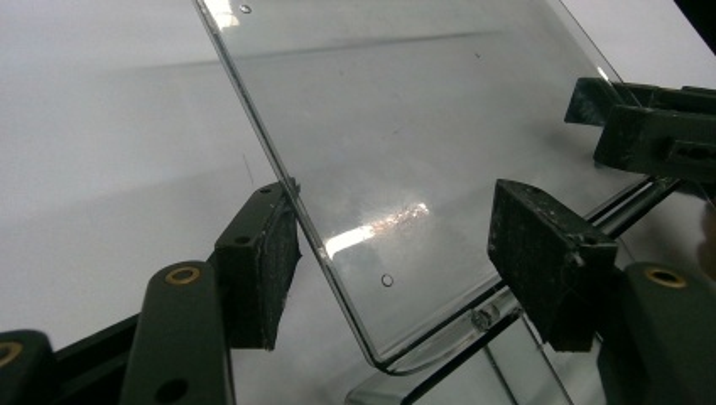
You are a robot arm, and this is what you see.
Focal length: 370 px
<question>Tell me the distance between the camera and the spot at (227, 54). [centimeters]</question>
<answer>14.4 centimeters</answer>
<question>I'd like the distance from the camera to the spot at (389, 26). [centimeters]</question>
<answer>18.9 centimeters</answer>
<question>From the camera, how far is the spot at (463, 367) (centimeters)?</question>
<answer>13.2 centimeters</answer>
<question>Kindly provide the distance between the spot at (544, 223) and the spot at (289, 108). [centimeters]</question>
<answer>10.5 centimeters</answer>
<question>Does the camera see the spot at (544, 223) from a shorter distance than the spot at (39, 22)?</question>
<answer>Yes</answer>
<question>distance from camera to the spot at (423, 355) (centimeters)?</question>
<answer>8.1 centimeters</answer>
<question>The spot at (289, 108) is how far from the camera (centimeters)?</question>
<answer>14.6 centimeters</answer>
